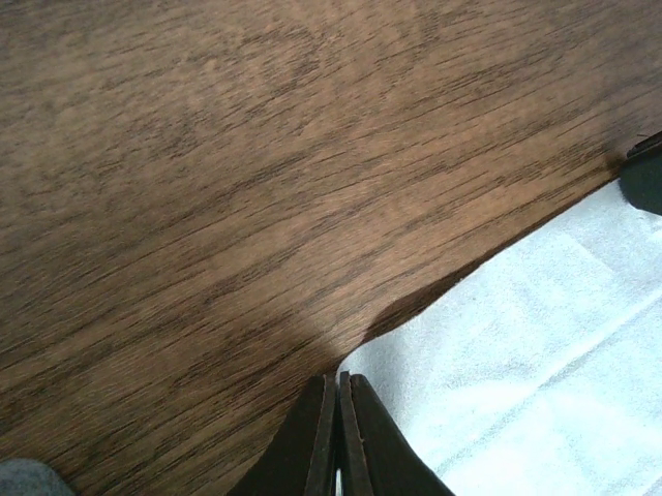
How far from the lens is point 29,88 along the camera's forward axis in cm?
8.1

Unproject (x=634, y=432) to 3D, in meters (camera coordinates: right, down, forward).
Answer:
(0.091, 0.055, 0.122)

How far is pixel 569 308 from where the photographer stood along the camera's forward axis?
0.114m

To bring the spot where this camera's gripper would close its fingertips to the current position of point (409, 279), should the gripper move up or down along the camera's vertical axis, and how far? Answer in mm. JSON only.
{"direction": "up", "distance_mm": 28}

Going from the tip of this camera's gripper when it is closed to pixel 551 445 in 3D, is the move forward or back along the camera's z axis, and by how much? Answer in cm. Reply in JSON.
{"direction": "forward", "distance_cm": 1.9}

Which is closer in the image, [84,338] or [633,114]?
[84,338]

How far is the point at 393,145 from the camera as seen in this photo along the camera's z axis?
0.101 meters

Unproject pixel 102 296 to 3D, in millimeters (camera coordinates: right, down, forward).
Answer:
(-49, 9, 85)

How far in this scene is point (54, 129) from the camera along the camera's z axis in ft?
0.270

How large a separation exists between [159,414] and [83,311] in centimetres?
2.8

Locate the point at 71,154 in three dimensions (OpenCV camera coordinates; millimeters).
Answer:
(-55, -20, 83)

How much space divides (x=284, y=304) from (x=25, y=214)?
0.185 feet

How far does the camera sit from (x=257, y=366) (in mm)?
94

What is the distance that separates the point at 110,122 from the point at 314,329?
64mm

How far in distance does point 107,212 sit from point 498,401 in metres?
0.107

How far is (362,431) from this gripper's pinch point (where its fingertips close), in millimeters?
31

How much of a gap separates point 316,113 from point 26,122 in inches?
2.37

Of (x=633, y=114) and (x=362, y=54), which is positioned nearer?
(x=362, y=54)

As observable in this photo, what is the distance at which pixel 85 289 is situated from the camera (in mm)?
84

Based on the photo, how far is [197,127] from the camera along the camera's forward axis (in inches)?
3.51

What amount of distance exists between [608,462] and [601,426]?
0.011 m

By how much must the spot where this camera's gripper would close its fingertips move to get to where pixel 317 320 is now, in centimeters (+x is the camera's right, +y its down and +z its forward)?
(-0.5, -1.8, 0.2)

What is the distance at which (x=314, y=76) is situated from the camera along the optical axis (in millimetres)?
96

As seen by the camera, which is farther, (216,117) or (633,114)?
(633,114)

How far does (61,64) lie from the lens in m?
0.082
